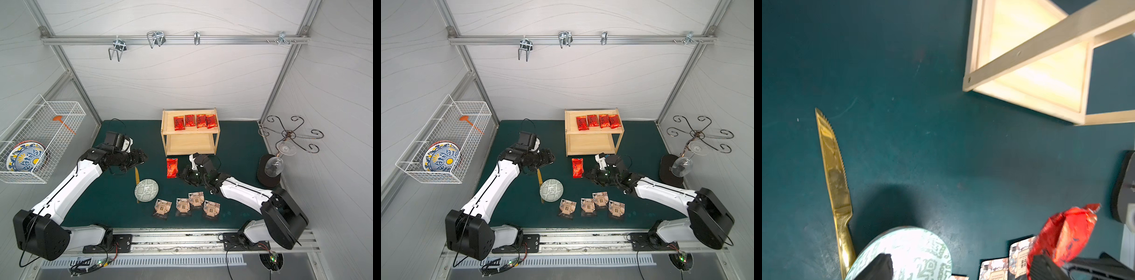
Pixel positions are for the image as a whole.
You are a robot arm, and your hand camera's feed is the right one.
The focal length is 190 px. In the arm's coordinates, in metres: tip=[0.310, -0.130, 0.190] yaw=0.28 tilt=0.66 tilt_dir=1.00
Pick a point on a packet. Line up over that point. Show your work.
Packet: pixel (1066, 234)
Where the gripper would land: (895, 192)
Offset right in the image ≈ 0.122 m
Offset up in the image ≈ -0.021 m
Image right, in the arm's axes = (cos(yaw), sin(yaw)) = (cos(0.28), sin(0.28)) = (0.961, 0.276)
Image up, in the arm's axes = (-sin(yaw), cos(yaw)) = (-0.276, 0.961)
Move = offset right * image right + offset up * image up = 0.122 * (0.961, 0.276) + (-0.021) * (-0.276, 0.961) = (0.123, 0.013) m
New position = tip + move = (0.310, -0.130) + (0.123, 0.013) = (0.433, -0.117) m
Distance to move = sqrt(0.123^2 + 0.013^2) = 0.124 m
Lined up before the move (within 0.02 m)? 0.124 >= 0.02, so no
